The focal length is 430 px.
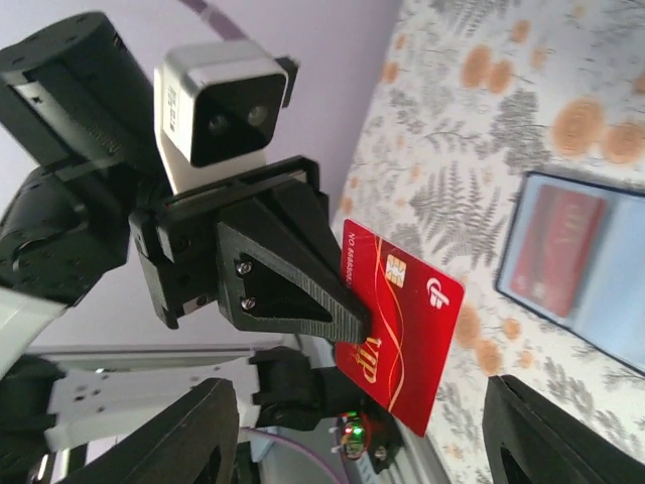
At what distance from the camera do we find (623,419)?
25.2cm

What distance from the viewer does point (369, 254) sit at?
15.8 centimetres

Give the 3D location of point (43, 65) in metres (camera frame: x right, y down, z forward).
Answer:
(-0.124, -0.079, 0.203)

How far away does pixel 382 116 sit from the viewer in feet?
1.926

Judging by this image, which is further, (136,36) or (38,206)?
(136,36)

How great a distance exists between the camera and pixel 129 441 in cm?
6.8

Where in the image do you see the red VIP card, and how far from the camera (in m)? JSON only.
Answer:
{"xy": [401, 322], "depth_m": 0.159}

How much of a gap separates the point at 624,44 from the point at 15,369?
56.9cm

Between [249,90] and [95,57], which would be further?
[95,57]

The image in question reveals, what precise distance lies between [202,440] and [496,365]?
33.4cm

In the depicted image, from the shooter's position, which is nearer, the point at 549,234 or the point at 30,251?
the point at 30,251

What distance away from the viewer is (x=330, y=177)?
0.726m

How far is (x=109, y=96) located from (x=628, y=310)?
0.312 meters

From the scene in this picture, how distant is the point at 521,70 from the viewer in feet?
1.168

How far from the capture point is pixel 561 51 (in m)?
0.319

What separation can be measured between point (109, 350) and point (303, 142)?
1.706 ft

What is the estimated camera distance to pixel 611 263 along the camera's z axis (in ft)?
0.851

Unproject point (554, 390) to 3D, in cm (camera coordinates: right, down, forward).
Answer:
(17.0, 10.9, 30.1)
